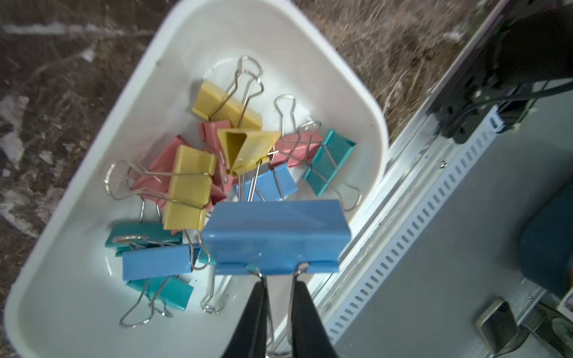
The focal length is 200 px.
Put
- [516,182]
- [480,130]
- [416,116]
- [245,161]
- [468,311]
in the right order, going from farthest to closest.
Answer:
[468,311] → [516,182] → [480,130] → [416,116] → [245,161]

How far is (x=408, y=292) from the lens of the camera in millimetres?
305

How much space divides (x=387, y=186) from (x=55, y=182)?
0.31m

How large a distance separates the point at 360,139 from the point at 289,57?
7.7cm

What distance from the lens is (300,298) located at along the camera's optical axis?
0.265ft

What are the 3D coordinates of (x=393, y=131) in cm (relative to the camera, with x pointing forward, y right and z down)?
(22.3, 12.7, -4.9)

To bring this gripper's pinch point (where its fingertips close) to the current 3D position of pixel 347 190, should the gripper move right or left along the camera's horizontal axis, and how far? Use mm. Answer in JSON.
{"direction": "right", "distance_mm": 55}

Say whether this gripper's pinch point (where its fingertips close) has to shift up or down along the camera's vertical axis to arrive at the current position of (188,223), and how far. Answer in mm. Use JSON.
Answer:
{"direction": "up", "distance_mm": 21}

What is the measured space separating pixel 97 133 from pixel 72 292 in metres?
0.11

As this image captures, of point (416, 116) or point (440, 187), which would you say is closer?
point (416, 116)

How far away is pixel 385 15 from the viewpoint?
0.19 m

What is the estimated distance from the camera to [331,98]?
150 millimetres

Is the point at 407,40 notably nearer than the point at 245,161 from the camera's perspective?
No

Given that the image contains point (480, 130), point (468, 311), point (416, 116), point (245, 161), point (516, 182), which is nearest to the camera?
point (245, 161)

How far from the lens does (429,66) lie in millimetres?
216

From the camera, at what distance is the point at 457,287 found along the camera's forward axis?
340 millimetres

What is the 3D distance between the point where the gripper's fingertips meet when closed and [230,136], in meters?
0.08

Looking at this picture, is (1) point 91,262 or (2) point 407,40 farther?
(2) point 407,40

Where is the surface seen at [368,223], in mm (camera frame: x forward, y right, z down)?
(246, 109, 52)

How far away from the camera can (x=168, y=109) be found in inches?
5.92

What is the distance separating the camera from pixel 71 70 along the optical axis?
135 mm

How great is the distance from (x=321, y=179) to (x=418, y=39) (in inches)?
6.77

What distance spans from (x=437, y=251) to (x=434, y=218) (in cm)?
5.8

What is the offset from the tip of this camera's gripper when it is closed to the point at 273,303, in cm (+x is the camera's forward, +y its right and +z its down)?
(3.7, -0.4, 2.7)

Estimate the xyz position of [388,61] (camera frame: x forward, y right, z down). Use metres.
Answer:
(0.200, 0.108, -0.110)

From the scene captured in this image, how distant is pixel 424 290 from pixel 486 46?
1.033 feet

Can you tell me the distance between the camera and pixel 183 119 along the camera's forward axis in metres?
0.16
